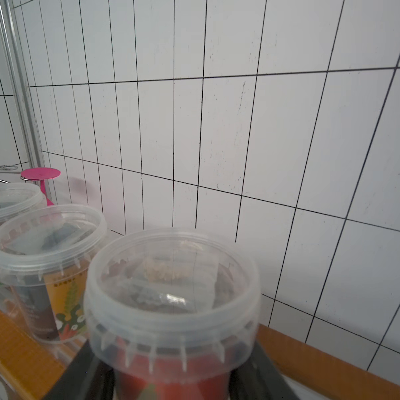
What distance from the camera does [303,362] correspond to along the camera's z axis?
0.141 metres

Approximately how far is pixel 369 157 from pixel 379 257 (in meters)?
0.123

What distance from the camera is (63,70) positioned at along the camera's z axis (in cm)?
46.2

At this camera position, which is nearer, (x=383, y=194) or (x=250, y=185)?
(x=383, y=194)

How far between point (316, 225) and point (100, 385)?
329 mm

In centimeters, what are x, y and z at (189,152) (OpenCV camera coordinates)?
(-2.1, -7.7, 38.5)

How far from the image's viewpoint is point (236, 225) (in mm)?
389

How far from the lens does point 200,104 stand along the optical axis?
350mm

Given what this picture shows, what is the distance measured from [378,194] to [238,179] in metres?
0.166

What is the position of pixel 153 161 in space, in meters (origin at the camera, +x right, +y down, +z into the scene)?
(-0.092, -0.069, 0.427)

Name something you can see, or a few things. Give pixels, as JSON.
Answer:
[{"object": "seed container", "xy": [173, 294]}]

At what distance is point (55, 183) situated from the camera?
0.622 metres

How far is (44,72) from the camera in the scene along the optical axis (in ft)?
1.620

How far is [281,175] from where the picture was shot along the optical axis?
1.087 feet

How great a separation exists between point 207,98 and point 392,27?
0.201 meters

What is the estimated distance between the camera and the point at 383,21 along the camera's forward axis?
9.59 inches

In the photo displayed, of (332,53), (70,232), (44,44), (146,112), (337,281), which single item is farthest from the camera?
(44,44)

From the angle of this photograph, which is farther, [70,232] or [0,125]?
[0,125]
